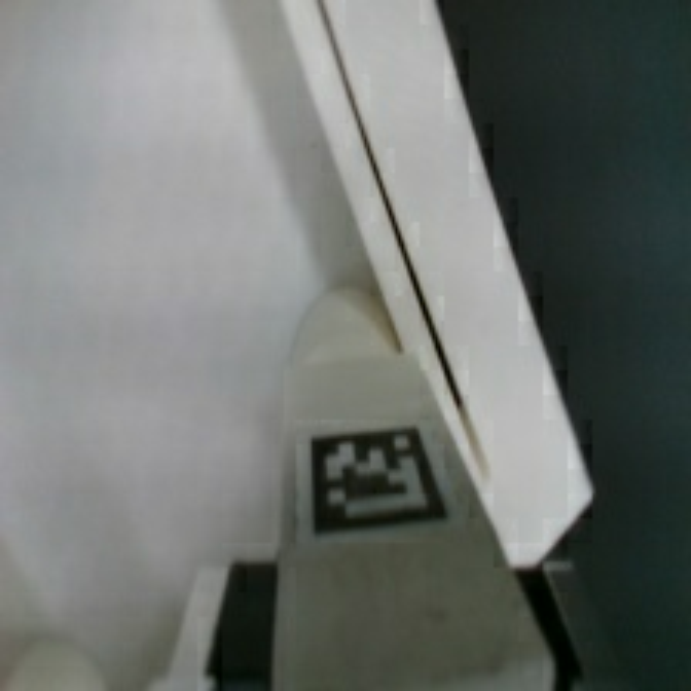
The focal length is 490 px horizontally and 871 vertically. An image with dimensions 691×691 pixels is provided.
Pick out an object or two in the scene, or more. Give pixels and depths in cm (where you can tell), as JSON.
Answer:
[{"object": "held post", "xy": [371, 464]}, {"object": "slab", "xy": [140, 310], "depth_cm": 14.2}]

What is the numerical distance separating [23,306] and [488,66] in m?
0.138

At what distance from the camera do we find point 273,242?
14.0cm

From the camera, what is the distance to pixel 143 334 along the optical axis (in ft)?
0.470

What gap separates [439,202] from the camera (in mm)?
113

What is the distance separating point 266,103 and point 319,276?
0.101 ft

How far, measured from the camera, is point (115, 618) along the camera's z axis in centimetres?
15.8

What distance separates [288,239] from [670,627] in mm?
152

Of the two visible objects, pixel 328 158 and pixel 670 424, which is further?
pixel 670 424

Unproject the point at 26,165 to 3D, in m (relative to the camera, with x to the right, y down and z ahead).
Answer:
(-0.089, -0.027, 0.134)

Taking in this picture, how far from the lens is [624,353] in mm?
153

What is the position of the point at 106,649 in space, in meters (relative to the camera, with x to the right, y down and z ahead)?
(-0.079, 0.057, 0.159)

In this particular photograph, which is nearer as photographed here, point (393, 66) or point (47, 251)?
point (393, 66)

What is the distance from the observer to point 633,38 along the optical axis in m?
0.138

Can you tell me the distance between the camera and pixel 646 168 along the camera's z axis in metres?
0.144

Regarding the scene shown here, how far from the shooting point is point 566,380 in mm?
153
